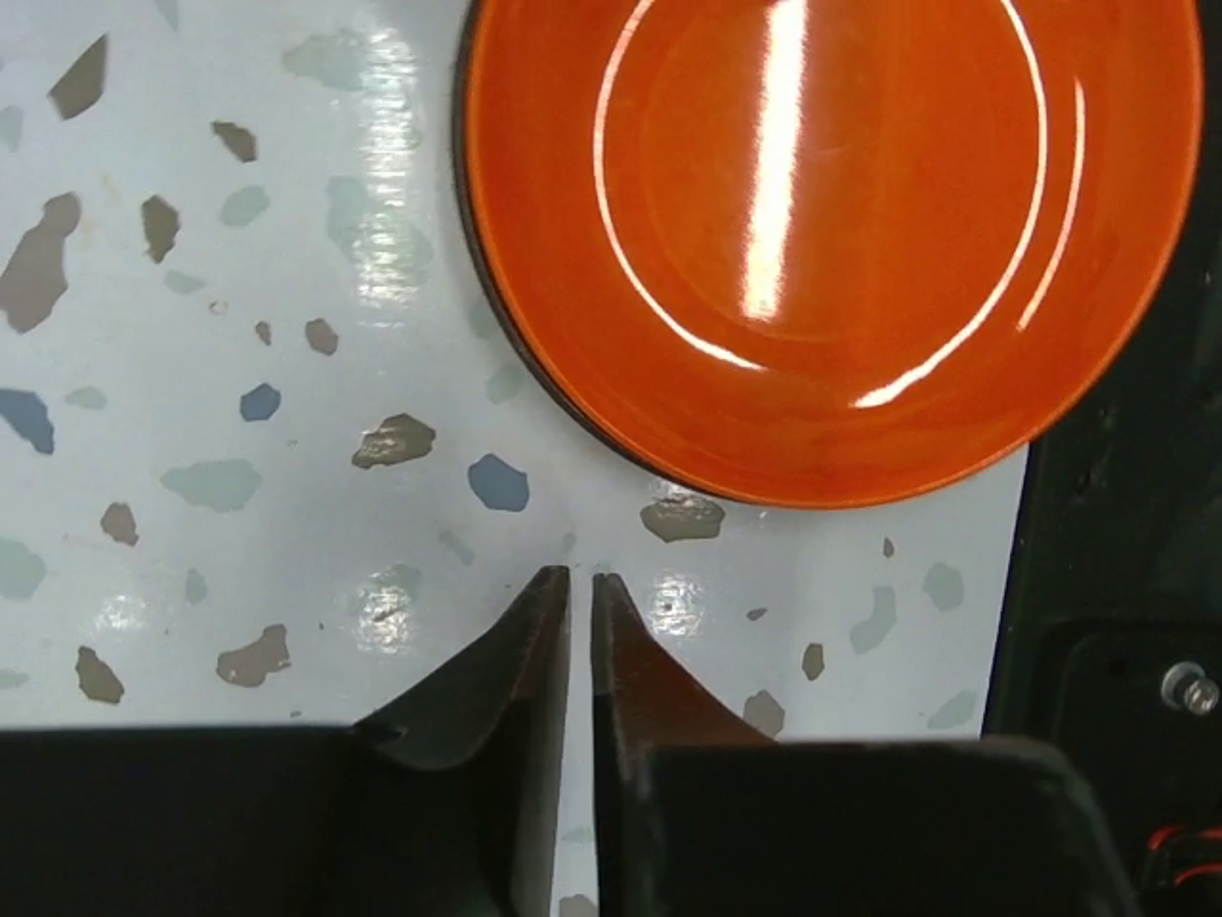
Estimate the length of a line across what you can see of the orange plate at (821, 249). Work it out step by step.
Real span ≈ 14.5 cm
Opposite edges: (484, 254), (1169, 254)
Span in the image = 1169 - 484 = 685 px
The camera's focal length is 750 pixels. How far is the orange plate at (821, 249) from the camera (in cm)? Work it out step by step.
Depth = focal length * real span / span in the image = 750 * 14.5 / 685 = 15.9 cm
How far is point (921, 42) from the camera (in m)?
0.165
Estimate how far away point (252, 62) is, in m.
0.155
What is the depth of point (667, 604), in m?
0.188
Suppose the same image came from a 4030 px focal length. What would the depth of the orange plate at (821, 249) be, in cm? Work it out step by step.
Depth = focal length * real span / span in the image = 4030 * 14.5 / 685 = 85.3 cm
